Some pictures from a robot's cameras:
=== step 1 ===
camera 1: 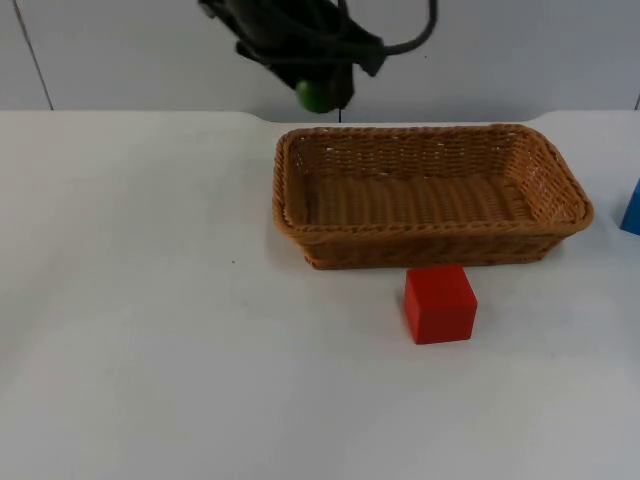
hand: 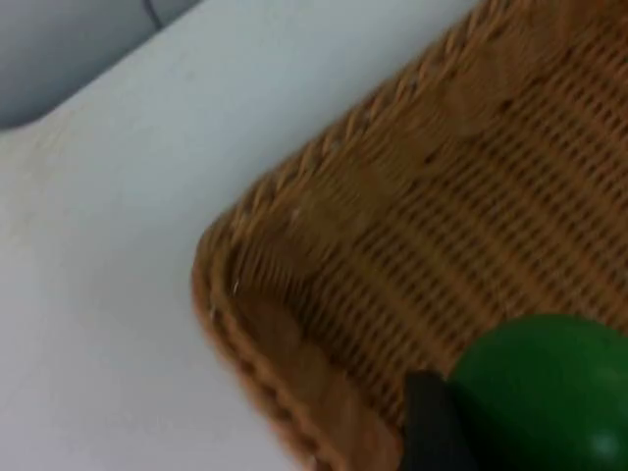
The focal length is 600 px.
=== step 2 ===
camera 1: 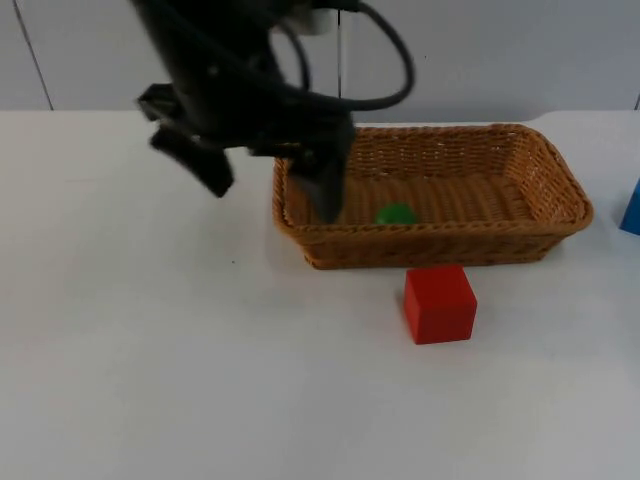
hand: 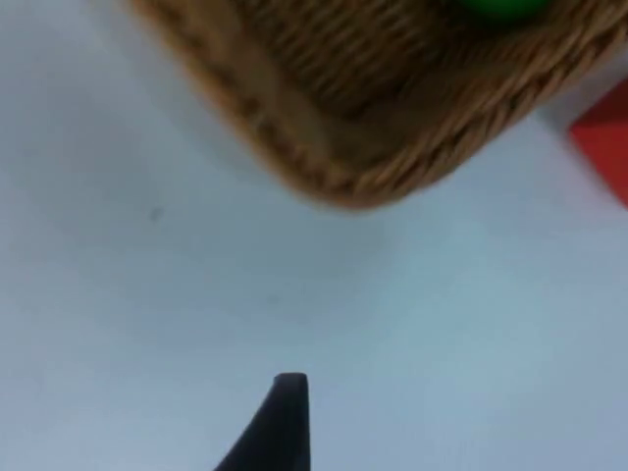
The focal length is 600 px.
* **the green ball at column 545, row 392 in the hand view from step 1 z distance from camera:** 0.10m
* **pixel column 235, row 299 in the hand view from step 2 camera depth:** 0.25m
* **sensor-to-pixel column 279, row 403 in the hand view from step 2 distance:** 0.10m
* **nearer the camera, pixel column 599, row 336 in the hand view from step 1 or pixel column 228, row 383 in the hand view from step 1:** Pixel column 599, row 336 in the hand view from step 1
